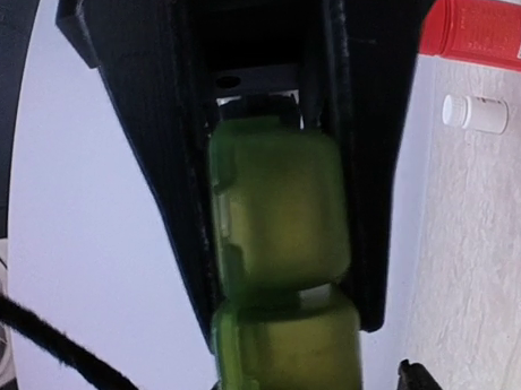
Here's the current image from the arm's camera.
<question>Going by the picture, should the small white bottle located at (x=462, y=111) be shifted right or left to make it more off-centre?</question>
<answer>right</answer>
<question>Left or right: which direction should I push the small white bottle located at (x=462, y=111) to widen its gap from the photo's centre line?</question>
<answer>right</answer>
